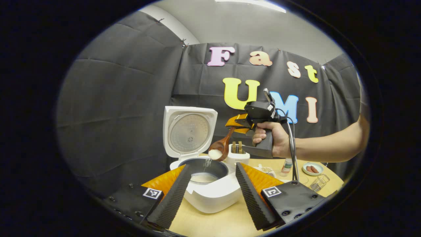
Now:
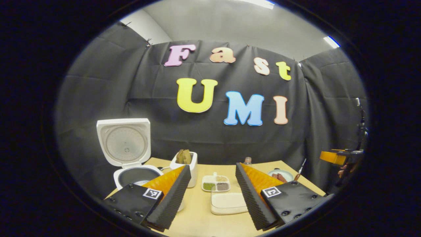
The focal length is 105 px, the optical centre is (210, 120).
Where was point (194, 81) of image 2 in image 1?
[239, 81]
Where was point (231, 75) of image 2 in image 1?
[269, 77]
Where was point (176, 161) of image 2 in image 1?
[232, 151]
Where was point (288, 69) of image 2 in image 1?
[315, 72]
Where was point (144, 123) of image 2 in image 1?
[212, 112]
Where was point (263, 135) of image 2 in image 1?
[298, 132]
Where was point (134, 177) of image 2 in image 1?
[190, 168]
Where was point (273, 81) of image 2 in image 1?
[304, 83]
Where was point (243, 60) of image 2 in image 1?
[278, 63]
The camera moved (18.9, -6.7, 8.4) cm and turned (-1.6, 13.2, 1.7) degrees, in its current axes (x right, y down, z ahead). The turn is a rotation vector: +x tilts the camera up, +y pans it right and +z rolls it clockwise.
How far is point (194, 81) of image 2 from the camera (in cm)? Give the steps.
In image 1: (239, 81)
Lens distortion: too large to triangulate
Depth by eye ~ 85.3 cm
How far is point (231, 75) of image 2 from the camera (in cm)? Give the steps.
In image 1: (269, 77)
Lens distortion: too large to triangulate
Depth by eye ~ 86.2 cm
